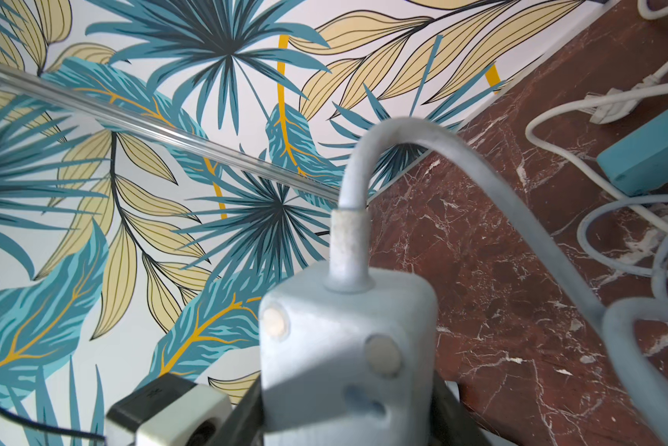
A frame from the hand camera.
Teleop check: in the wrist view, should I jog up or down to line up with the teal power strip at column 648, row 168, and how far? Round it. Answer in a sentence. Jog 1 inch up.
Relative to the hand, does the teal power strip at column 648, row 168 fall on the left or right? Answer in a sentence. For the teal power strip at column 648, row 168, it's right.
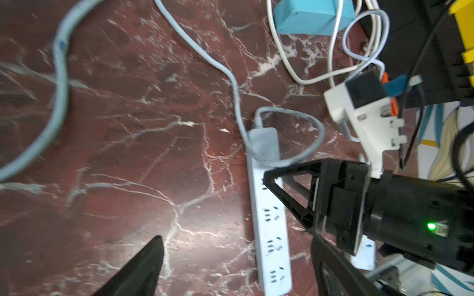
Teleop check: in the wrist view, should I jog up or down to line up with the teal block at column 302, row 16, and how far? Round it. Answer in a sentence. Jog 6 inches up.
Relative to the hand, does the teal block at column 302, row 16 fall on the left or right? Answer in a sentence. For the teal block at column 302, row 16, it's right.
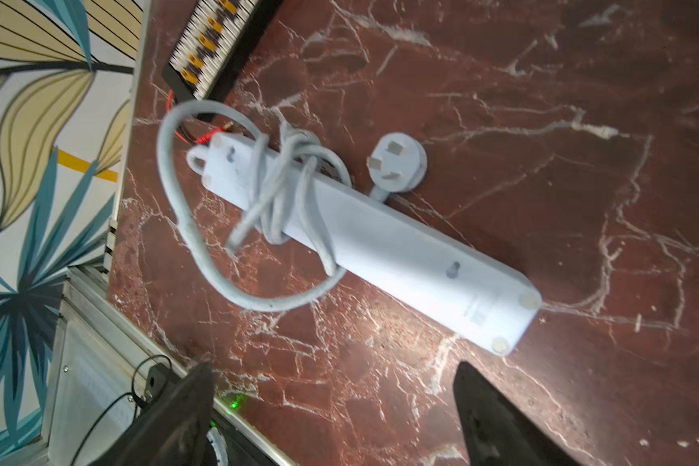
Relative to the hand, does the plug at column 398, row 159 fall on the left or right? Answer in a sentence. For the plug at column 398, row 159, it's right.
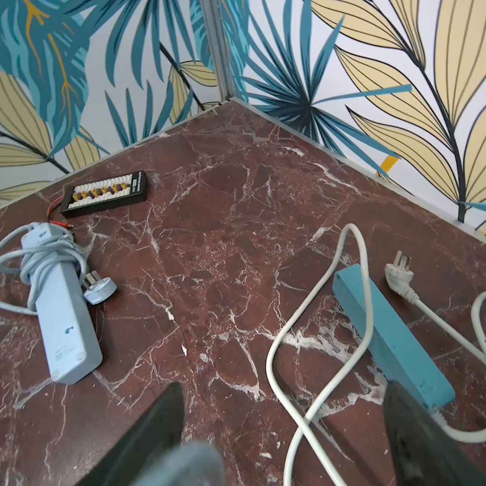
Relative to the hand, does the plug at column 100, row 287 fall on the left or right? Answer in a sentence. For the plug at column 100, row 287, it's left.
